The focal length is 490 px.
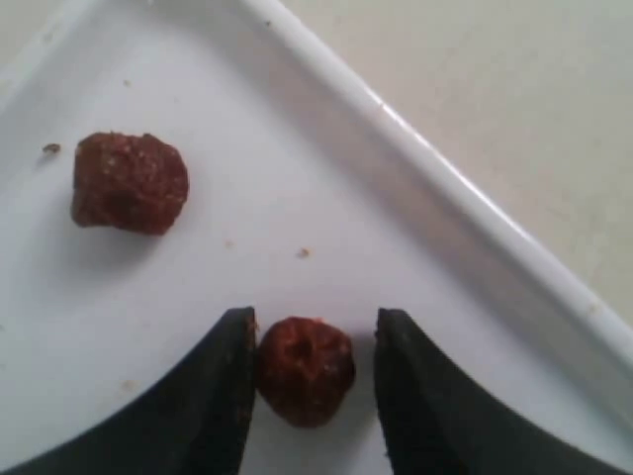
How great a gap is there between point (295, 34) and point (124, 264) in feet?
0.250

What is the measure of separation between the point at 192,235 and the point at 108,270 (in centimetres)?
2.6

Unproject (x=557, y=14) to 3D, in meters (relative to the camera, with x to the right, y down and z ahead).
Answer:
(0.061, -0.051, 0.124)

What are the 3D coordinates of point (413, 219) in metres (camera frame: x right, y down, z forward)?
(0.026, 0.001, 0.126)

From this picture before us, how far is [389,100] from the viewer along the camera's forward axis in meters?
0.128

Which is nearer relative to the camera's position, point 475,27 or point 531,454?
point 531,454

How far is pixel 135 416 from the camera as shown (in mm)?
72

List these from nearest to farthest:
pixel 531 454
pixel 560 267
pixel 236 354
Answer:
pixel 531 454 → pixel 236 354 → pixel 560 267

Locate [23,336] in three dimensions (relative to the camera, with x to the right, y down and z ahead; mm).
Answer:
(-81, 34, 137)

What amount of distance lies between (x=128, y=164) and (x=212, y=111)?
3.0 centimetres

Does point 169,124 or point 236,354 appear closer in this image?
point 236,354

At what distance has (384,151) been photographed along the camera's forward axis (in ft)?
0.406

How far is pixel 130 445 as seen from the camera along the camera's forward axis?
0.064m

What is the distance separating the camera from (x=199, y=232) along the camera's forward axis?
13.2 centimetres

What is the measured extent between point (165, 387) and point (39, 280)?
0.077 m

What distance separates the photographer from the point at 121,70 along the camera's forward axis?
13.3 centimetres

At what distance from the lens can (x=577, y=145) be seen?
0.124 m

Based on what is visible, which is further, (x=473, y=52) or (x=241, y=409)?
(x=473, y=52)

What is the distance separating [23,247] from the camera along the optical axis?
0.449ft

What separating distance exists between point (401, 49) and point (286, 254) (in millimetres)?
62

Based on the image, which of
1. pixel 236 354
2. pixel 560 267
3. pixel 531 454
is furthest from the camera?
pixel 560 267

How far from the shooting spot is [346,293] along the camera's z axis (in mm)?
129

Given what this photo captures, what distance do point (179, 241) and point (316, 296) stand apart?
4.0 centimetres
